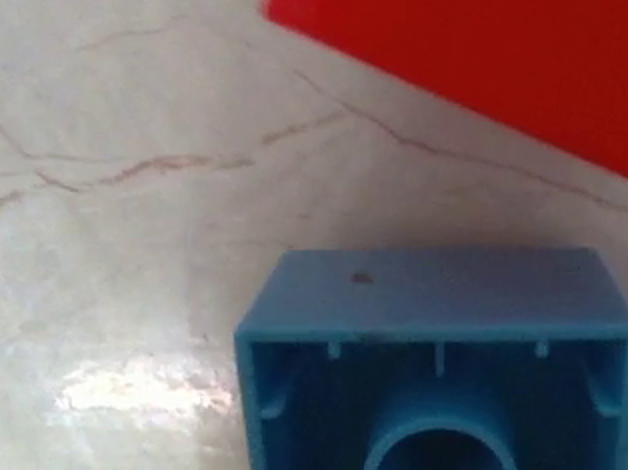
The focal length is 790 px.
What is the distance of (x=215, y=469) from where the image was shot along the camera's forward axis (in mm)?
99

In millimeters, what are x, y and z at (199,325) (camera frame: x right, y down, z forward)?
(-13, 10, 93)

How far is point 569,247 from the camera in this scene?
8.0 cm

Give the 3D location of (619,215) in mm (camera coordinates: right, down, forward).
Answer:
(31, -2, 78)

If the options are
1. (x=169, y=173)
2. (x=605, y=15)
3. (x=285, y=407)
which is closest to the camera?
(x=605, y=15)

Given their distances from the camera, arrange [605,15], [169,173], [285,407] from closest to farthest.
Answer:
[605,15] < [285,407] < [169,173]

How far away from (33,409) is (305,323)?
5.5cm

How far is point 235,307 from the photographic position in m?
0.092

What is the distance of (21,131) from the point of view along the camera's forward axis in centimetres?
9.2

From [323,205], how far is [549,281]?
2.7 centimetres

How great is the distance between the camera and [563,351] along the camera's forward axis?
0.230 feet

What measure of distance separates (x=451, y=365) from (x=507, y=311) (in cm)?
1.0

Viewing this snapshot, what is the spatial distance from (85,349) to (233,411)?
1.9 centimetres

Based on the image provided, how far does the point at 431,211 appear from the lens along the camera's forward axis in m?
0.082

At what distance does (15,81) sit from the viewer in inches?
3.55

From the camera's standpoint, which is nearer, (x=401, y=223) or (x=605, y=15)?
(x=605, y=15)

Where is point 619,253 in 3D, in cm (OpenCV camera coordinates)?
(3.2, 0.2, 7.9)

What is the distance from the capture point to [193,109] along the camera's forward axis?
0.282 ft

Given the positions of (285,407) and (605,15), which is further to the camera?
(285,407)

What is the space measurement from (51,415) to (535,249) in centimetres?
6.3

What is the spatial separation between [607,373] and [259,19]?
0.048 metres

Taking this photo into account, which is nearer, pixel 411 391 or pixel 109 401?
pixel 411 391

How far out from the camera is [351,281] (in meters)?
0.072
